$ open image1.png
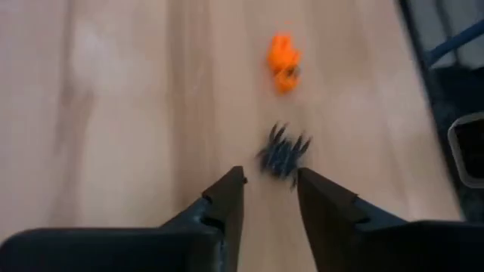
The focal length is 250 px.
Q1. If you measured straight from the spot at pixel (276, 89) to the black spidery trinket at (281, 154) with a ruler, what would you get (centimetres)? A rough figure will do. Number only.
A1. 4

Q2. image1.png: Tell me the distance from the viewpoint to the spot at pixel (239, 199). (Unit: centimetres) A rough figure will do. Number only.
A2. 9

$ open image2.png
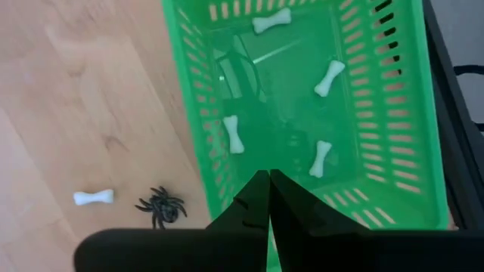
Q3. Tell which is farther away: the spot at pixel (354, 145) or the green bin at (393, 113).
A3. spot at pixel (354, 145)

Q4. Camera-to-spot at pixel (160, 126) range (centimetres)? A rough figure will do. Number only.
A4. 18

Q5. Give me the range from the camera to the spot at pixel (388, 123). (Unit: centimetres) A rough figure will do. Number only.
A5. 16

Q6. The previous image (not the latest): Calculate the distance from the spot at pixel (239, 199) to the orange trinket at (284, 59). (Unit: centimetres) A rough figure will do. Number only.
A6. 8

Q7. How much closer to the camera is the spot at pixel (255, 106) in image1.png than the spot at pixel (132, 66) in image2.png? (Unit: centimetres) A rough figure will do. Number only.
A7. 4

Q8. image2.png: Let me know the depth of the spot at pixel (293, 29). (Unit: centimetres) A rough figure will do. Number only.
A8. 17

